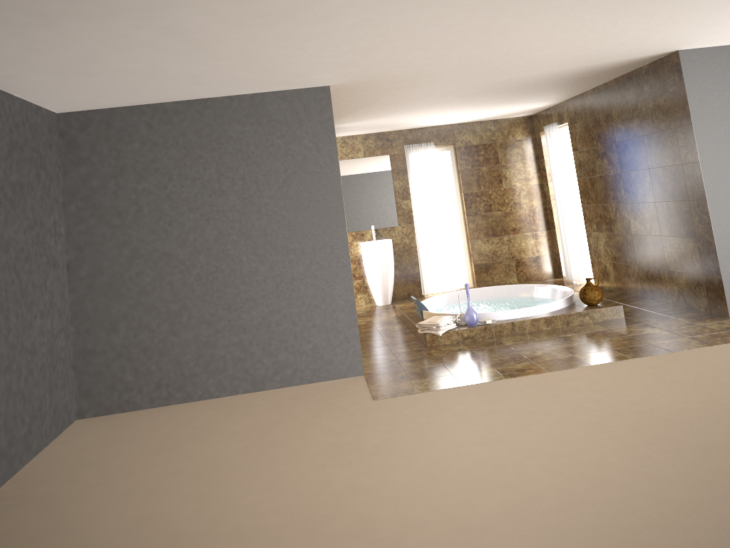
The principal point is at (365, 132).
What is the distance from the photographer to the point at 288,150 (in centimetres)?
538

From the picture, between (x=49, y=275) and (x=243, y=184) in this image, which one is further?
(x=243, y=184)

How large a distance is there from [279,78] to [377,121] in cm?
332

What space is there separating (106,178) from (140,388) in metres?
1.74

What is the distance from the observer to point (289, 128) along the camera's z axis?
5.41 m

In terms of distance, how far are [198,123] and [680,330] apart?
4.55 meters

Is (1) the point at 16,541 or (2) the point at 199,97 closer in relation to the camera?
(1) the point at 16,541

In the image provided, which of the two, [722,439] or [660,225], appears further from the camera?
[660,225]

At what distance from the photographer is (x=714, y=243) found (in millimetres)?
5651

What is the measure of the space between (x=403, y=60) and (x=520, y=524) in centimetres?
321

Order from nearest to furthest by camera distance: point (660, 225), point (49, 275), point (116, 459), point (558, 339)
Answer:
point (116, 459) < point (49, 275) < point (558, 339) < point (660, 225)

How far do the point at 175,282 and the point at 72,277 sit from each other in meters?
0.83

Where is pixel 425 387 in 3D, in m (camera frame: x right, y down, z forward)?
(0.46, 1.92, 4.64)

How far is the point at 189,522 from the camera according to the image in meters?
2.96

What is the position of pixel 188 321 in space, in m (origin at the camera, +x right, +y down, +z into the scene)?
(-1.46, 1.57, 5.11)

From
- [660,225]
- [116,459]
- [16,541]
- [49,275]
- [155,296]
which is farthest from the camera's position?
[660,225]

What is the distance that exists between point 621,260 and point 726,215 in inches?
73.6

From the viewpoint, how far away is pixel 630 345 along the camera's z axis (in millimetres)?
5073

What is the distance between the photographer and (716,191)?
5.71m

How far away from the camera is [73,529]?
9.95ft

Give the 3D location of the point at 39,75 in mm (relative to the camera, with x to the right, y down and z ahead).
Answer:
(-2129, -372, 4031)

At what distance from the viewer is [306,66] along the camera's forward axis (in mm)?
4698

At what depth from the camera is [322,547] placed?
2587 millimetres
